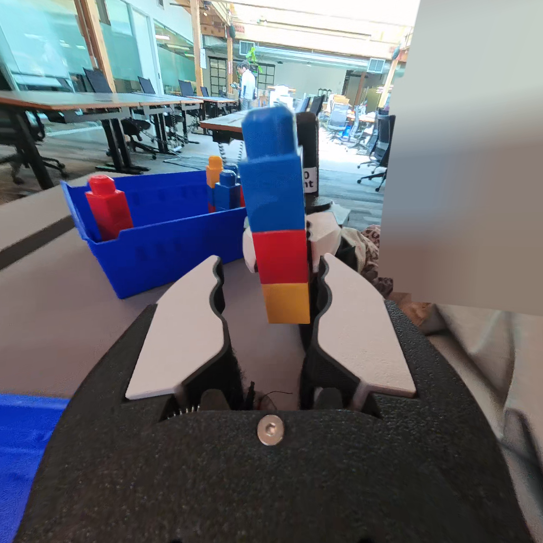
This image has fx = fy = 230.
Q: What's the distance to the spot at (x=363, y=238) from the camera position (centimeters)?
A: ~33.4 cm.
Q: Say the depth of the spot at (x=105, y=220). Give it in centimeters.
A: ~30.9 cm.
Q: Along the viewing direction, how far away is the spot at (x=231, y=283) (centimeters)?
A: ~35.9 cm.
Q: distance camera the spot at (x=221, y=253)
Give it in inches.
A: ~14.8 in.
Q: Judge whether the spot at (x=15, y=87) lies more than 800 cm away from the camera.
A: No.
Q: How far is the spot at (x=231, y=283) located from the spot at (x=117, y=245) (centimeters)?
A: ~15.7 cm.
